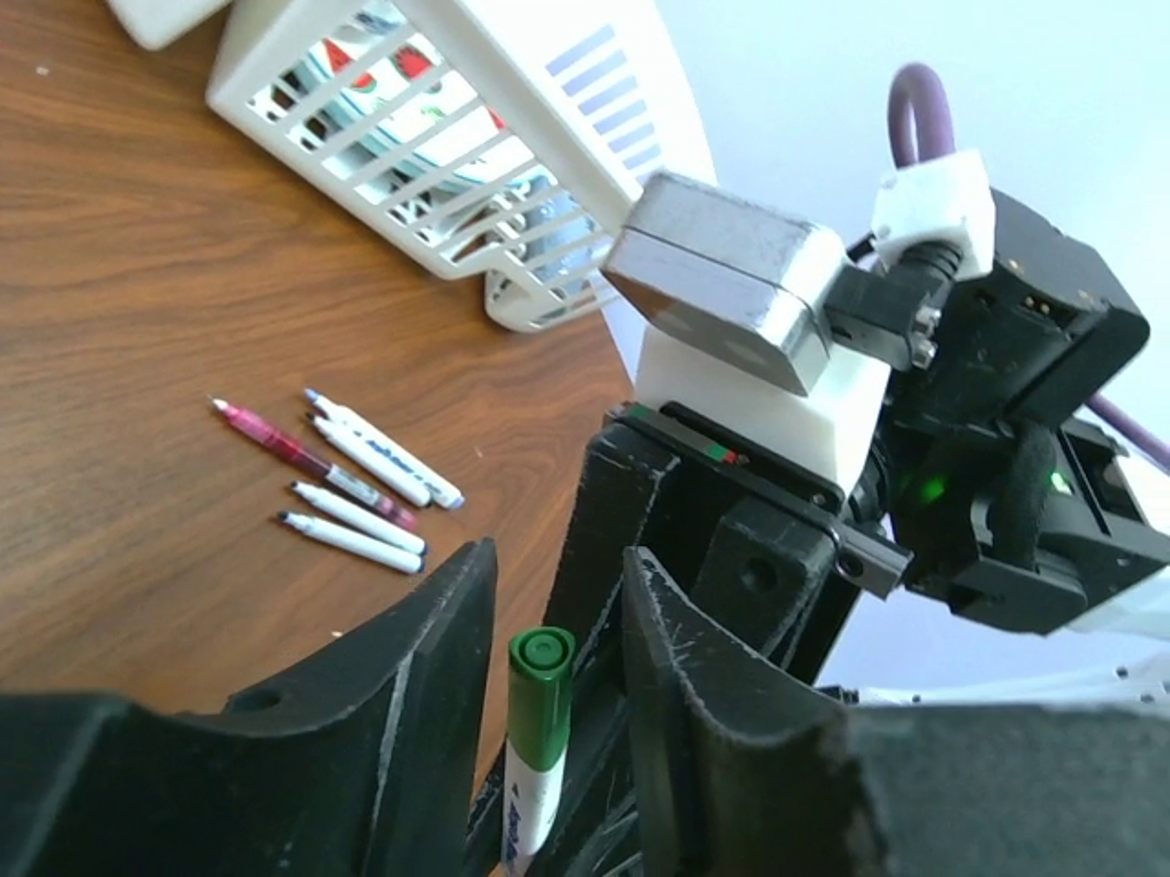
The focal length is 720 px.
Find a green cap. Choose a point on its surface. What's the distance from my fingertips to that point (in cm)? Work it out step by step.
Where the fingertips would meet: pixel (557, 562), depth ≈ 14.8 cm
Green cap: pixel (542, 649), depth ≈ 13.7 cm
Forward = object depth - fingertip depth = 13.7 - 14.8 = -1.1 cm
Right of the fingertips ≈ -0.2 cm
Down from the fingertips ≈ 1.5 cm
Distance = sqrt(forward^2 + right^2 + down^2) = sqrt((-1.1)^2 + (-0.2)^2 + 1.5^2) = 1.9 cm
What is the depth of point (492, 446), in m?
0.477
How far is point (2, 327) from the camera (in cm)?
25.1
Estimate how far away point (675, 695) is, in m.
0.074
